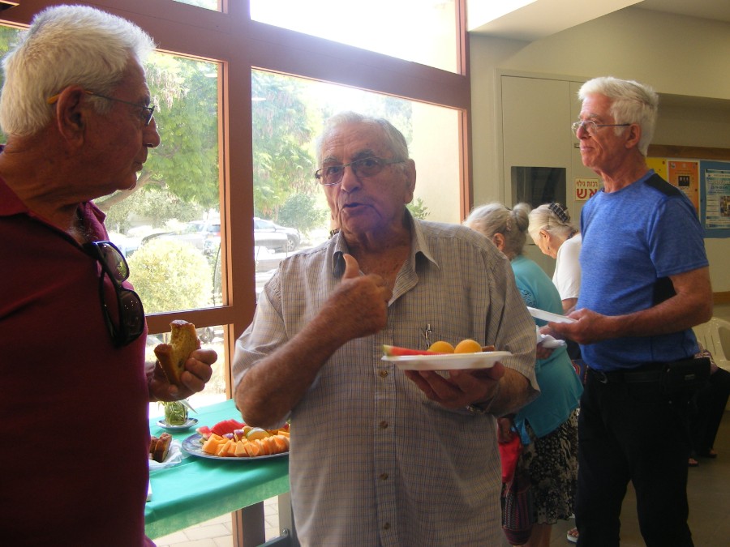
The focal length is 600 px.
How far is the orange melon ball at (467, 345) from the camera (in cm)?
117.4
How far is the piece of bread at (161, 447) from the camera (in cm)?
196.3
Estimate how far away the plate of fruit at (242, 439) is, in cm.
202.1
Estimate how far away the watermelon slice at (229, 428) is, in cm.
218.6
